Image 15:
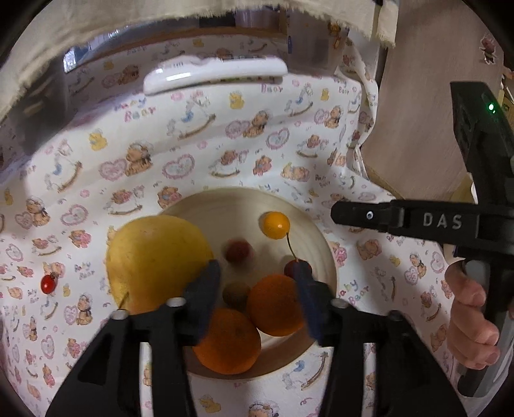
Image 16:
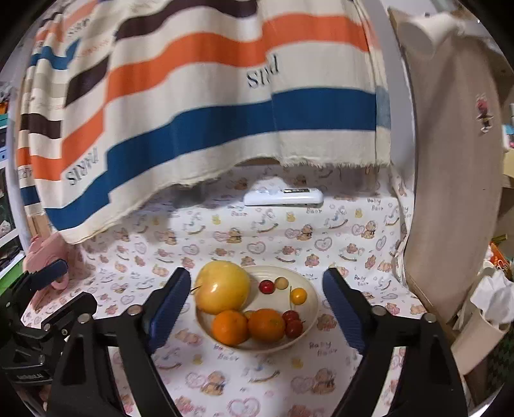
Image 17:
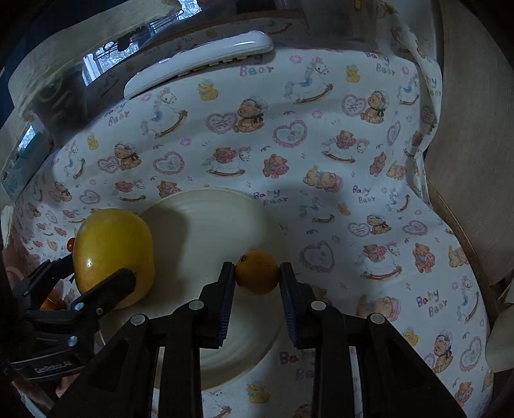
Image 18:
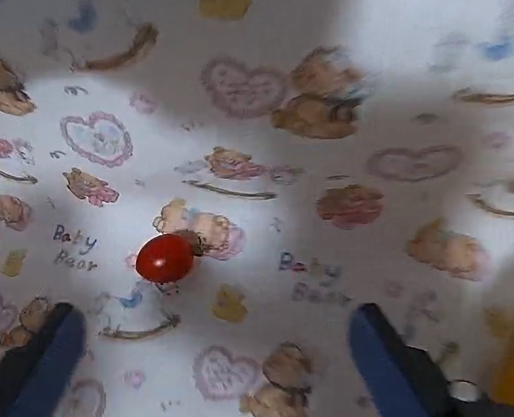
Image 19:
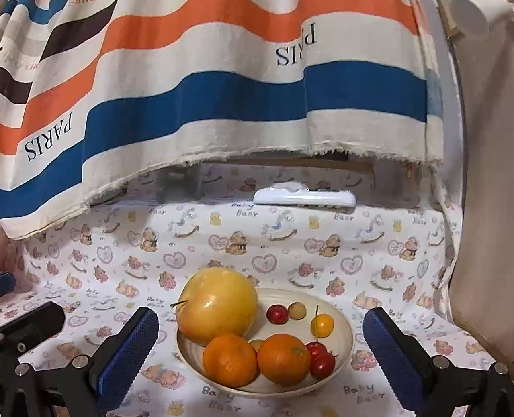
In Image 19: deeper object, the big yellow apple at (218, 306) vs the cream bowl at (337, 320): cream bowl
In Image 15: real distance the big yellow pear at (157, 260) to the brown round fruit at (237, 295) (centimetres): 8.9
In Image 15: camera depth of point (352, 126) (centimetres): 29.7
